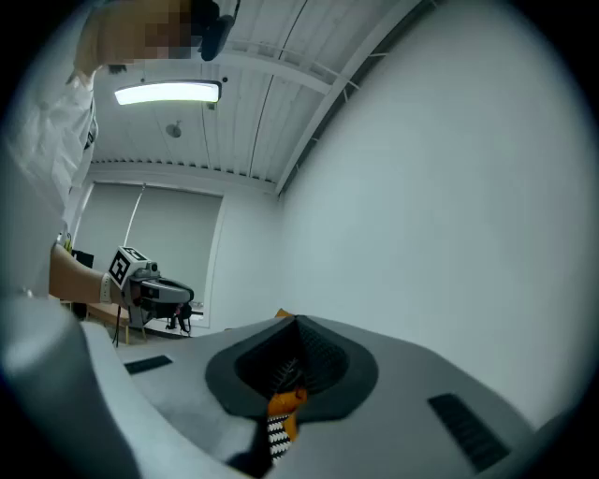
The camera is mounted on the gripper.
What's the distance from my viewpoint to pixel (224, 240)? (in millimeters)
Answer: 2037 mm
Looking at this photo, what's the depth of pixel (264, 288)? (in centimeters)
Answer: 208.3 cm
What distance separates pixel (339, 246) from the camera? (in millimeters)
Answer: 831 mm
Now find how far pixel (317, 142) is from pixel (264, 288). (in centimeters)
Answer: 212.5 cm
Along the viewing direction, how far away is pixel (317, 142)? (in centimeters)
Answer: 145.5 cm
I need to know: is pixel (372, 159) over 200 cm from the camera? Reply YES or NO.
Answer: NO
